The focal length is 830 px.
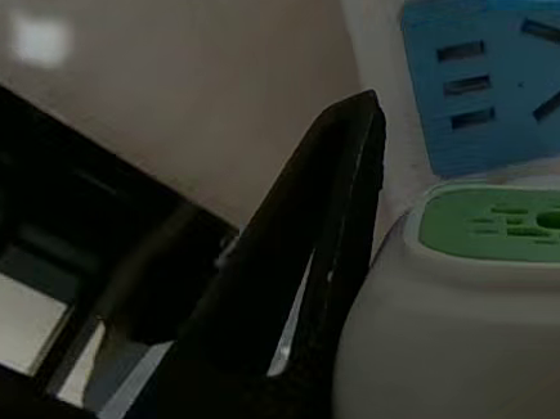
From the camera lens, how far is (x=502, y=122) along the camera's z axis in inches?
6.28

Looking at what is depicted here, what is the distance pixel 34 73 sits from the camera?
0.190m

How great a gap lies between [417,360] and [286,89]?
120mm

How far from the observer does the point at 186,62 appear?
185mm

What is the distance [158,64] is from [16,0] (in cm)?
2.9

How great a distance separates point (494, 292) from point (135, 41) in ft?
0.414

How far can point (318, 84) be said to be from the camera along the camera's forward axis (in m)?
0.184

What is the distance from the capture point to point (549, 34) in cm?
15.4

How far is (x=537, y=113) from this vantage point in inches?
6.27

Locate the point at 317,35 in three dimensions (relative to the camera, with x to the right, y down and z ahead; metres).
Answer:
(0.008, -0.037, 0.179)

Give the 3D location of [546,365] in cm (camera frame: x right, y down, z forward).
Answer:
(2.2, 1.3, 6.8)

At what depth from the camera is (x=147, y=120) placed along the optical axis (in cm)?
19.4

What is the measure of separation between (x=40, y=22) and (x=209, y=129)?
0.040 m

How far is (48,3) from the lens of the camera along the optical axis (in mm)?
181

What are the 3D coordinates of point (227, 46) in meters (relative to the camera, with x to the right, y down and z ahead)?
(-0.010, -0.035, 0.182)

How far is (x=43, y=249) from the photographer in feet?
2.704
